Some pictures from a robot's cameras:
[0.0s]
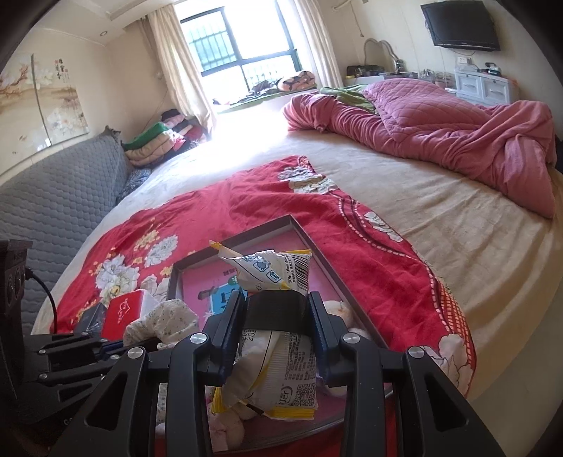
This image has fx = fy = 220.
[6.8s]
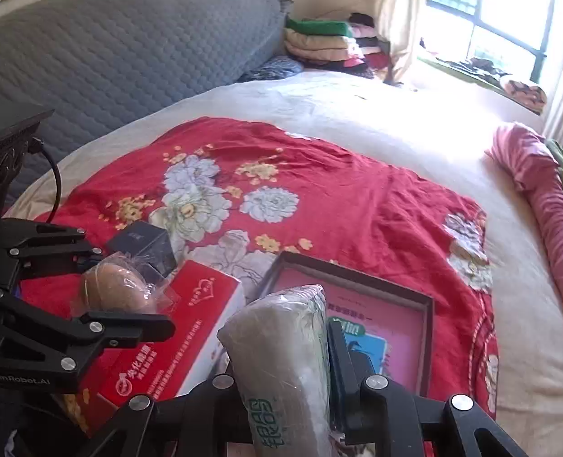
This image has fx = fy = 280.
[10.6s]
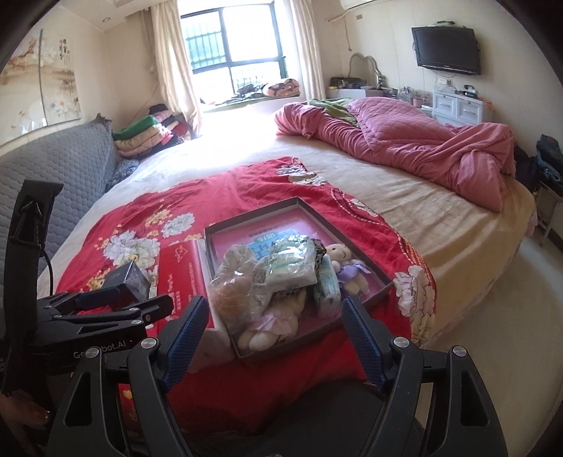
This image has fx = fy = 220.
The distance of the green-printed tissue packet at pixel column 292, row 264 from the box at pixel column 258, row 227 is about 233 mm.
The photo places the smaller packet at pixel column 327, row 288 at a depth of 253 mm.
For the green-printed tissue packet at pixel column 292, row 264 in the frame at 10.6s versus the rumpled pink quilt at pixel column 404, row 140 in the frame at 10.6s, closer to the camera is the green-printed tissue packet.
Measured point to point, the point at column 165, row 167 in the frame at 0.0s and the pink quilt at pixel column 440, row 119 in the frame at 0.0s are 1660 mm apart.
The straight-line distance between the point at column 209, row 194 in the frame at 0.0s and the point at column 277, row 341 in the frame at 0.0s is 618 mm.
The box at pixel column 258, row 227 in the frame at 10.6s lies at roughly 465 mm from the camera.
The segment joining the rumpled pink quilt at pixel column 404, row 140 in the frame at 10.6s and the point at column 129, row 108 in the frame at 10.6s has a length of 3010 mm.
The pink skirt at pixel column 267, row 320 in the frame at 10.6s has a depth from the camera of 237 mm.
